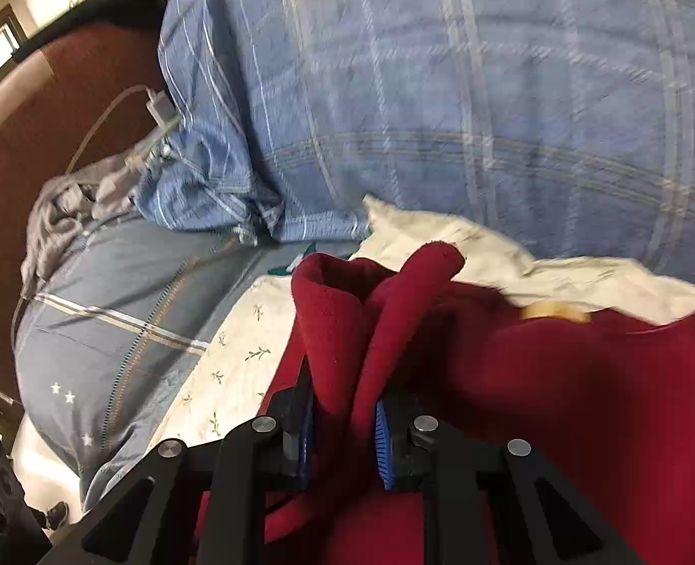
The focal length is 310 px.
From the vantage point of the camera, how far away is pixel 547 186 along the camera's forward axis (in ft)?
0.569

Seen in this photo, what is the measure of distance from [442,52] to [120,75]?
0.532 m

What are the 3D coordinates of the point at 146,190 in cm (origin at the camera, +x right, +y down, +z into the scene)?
(-27.2, -12.5, 34.7)

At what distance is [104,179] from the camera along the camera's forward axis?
0.347 m

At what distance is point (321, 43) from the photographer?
0.703 feet

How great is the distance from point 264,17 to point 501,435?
38.6cm

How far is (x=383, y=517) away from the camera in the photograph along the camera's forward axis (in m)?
0.102

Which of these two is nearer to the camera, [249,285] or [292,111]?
[292,111]

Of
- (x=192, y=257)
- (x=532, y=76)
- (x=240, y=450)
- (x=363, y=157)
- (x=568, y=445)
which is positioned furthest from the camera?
(x=192, y=257)

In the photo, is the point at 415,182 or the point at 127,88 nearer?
the point at 415,182

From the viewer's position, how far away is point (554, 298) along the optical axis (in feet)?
0.575

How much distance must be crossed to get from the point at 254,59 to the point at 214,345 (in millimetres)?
318

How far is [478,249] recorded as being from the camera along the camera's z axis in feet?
0.749

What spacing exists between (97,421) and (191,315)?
0.602 ft

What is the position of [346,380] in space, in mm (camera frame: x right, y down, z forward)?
(0, 29, 91)

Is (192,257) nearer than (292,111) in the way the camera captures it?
No

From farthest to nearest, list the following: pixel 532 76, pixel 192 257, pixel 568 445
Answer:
pixel 192 257 > pixel 532 76 > pixel 568 445

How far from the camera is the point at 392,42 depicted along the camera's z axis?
0.600 ft

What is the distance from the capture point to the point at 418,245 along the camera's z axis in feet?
0.853

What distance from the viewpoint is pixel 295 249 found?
0.377 metres

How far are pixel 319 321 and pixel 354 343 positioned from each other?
0.50 inches

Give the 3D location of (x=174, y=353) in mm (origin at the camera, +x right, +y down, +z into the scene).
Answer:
(-202, 84, 320)

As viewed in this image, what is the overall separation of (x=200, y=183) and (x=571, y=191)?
1.275ft
